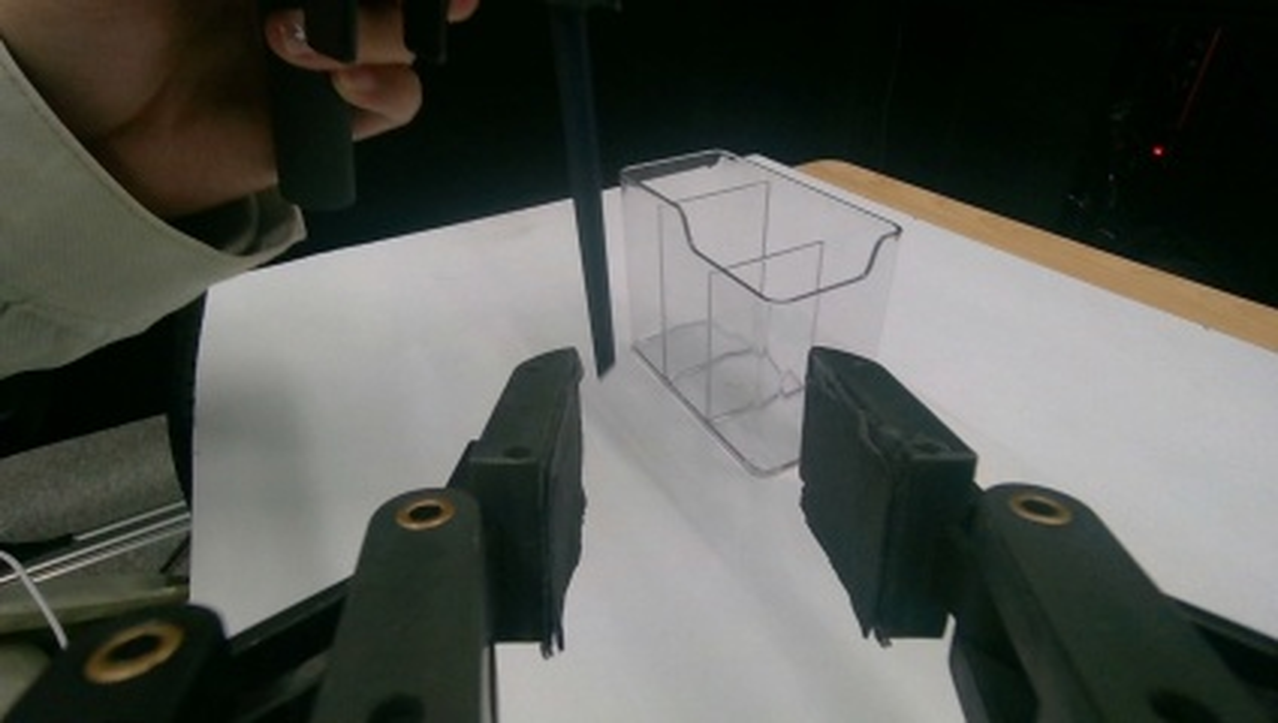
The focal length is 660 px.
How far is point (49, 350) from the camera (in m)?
0.24
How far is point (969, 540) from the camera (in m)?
0.07
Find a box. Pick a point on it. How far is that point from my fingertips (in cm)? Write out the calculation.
Where the fingertips would meet: at (689, 399), depth ≈ 11.2 cm
Box: at (764, 302), depth ≈ 23.6 cm
Ahead = object depth − fingertip depth = 23.6 − 11.2 = 12.4 cm
Right of the fingertips ≈ 3.7 cm
Down from the fingertips ≈ -2.8 cm
Distance = √(ahead² + right² + down²) = √(12.4² + 3.7² + (-2.8)²) = 13.2 cm
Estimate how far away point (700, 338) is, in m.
0.29
